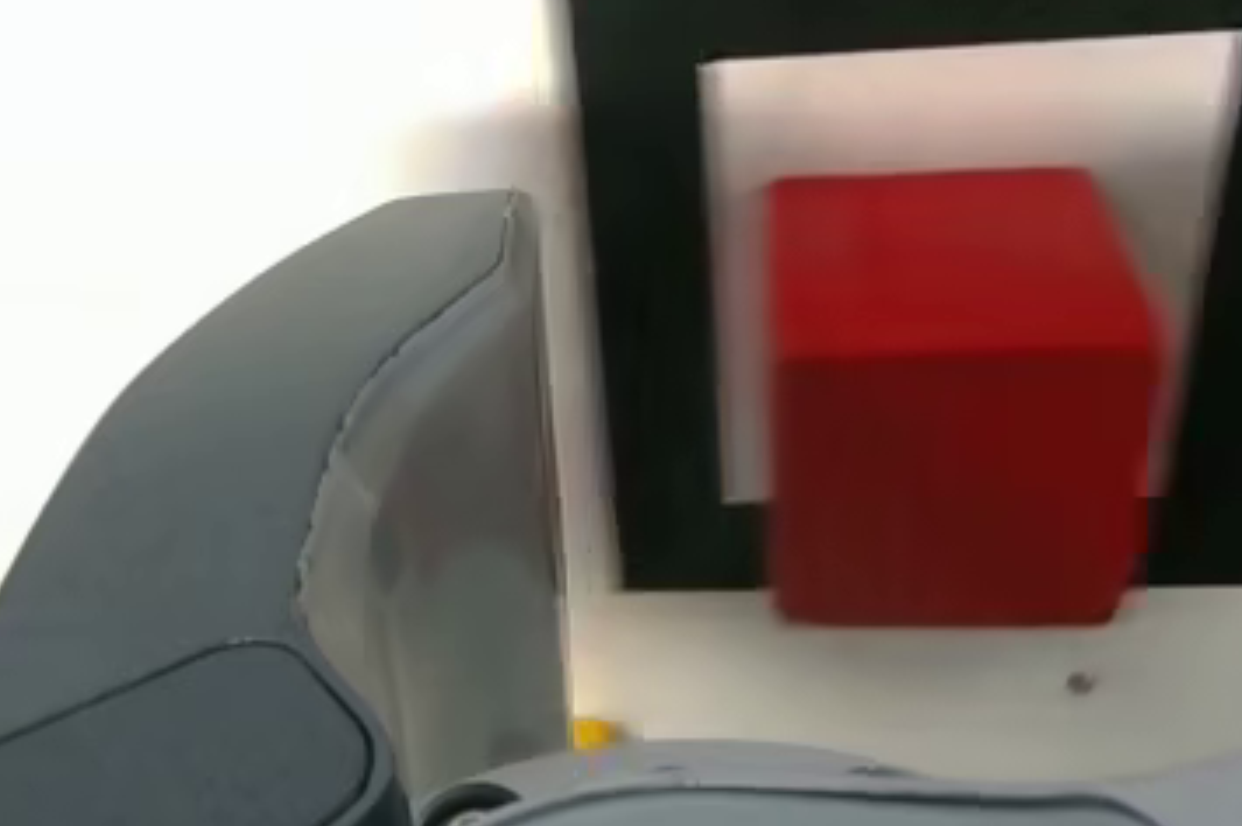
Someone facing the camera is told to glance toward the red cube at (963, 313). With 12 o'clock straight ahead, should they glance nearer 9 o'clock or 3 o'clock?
9 o'clock

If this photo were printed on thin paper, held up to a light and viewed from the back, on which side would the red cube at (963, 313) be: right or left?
left

